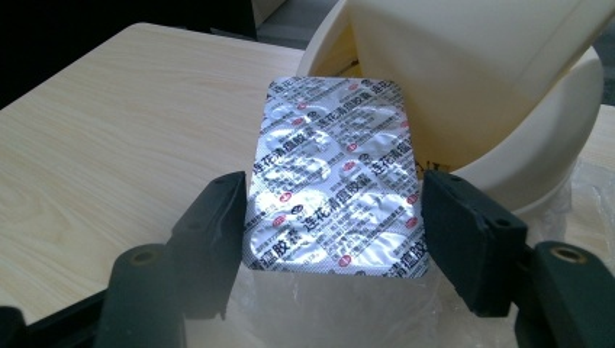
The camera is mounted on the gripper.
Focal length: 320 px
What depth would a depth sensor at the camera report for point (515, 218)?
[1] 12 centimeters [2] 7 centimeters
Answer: 2
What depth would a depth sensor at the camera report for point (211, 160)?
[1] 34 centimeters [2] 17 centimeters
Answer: 1
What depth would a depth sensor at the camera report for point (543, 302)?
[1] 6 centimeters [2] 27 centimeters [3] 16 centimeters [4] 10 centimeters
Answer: 1
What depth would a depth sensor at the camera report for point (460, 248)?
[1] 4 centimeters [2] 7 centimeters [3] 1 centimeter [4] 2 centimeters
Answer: 2
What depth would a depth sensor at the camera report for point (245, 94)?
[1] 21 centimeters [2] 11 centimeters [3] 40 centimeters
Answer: 3
